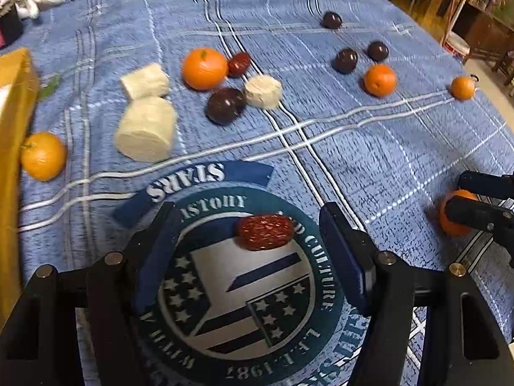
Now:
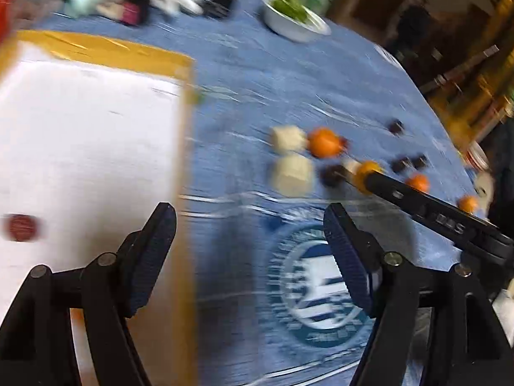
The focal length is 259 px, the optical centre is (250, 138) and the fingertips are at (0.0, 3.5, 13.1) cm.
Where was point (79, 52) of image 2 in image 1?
out of view
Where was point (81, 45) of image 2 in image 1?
out of view
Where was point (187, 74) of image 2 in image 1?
[26, 68]
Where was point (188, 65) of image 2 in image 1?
[27, 58]
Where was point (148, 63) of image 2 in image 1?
out of view
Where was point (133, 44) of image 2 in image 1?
out of view
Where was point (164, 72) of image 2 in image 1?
[7, 79]
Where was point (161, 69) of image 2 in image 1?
[6, 77]
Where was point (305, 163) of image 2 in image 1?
[158, 105]
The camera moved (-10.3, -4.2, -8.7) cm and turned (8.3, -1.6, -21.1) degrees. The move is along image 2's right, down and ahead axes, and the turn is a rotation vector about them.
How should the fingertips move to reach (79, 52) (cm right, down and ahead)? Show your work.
In image 1: out of view, so can't triangulate
Estimated depth ≈ 24.0 cm
Right of the camera ≈ -19.9 cm
Down from the camera ≈ -10.0 cm
Offset = (right, down, depth) - fingertips = (-19.9, -10.0, 24.0) - (0.0, 3.5, 13.1) = (-19.9, -13.5, 10.9) cm
Between the fingers? no
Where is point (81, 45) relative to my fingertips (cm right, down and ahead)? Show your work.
In image 1: out of view, so can't triangulate
Estimated depth ≈ 23.6 cm
Right of the camera ≈ -19.5 cm
Down from the camera ≈ -10.7 cm
Offset = (right, down, depth) - fingertips = (-19.5, -10.7, 23.6) - (0.0, 3.5, 13.1) = (-19.5, -14.2, 10.5) cm
Between the fingers? no
